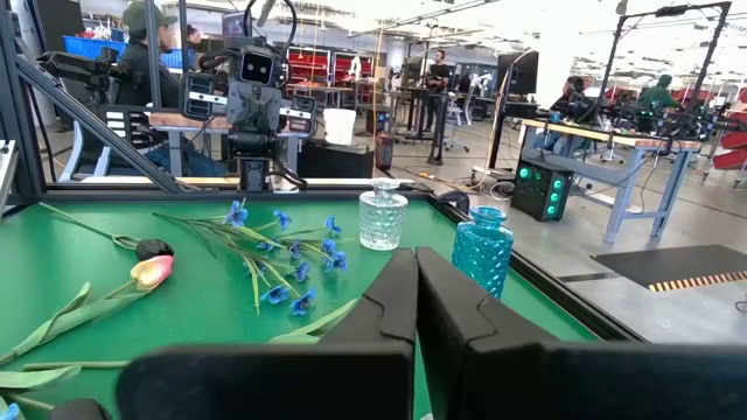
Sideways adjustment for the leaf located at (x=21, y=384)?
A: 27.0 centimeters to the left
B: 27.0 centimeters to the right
A
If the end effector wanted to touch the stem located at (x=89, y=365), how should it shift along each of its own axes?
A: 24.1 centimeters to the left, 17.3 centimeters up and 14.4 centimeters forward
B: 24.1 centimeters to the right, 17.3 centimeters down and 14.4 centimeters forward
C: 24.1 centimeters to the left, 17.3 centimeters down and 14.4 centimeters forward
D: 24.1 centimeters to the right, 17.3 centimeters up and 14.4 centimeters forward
C
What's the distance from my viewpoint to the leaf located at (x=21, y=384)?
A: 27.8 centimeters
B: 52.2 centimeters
A
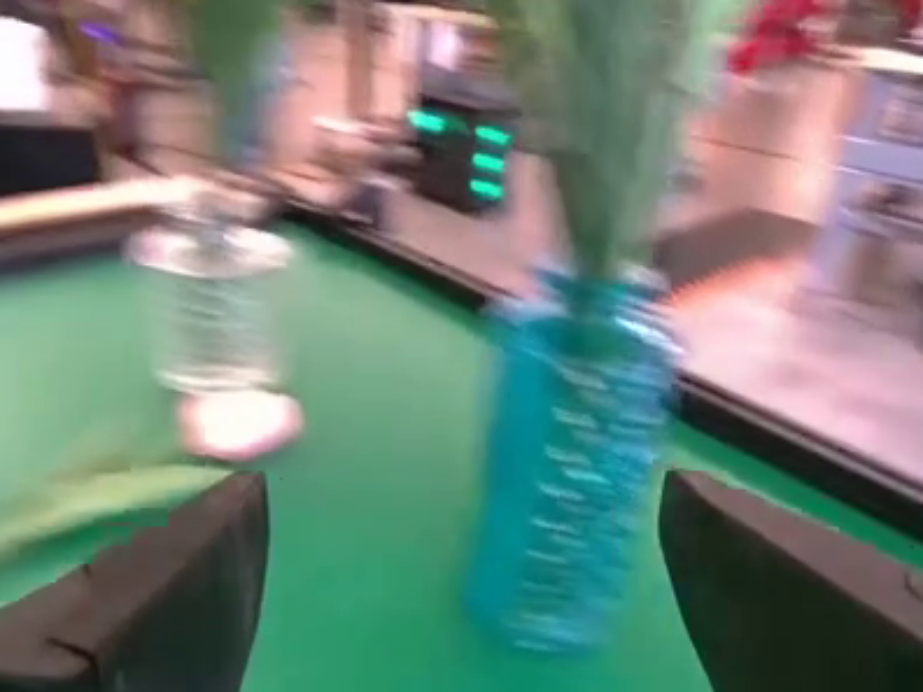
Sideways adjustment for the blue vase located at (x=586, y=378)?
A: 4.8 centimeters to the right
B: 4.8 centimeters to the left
A
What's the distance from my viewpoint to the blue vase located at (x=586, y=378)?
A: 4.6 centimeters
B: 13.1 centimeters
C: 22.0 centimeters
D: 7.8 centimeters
C
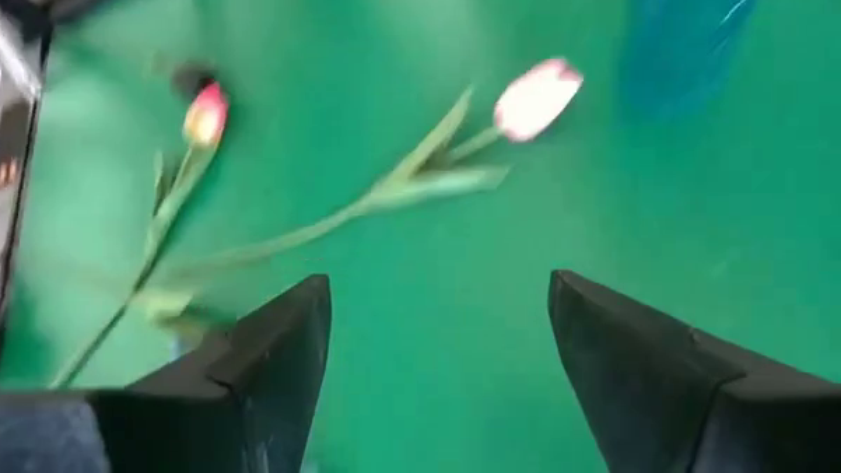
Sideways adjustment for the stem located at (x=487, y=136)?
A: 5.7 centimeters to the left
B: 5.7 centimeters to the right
B
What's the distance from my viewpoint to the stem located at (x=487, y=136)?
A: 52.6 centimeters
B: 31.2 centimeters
B
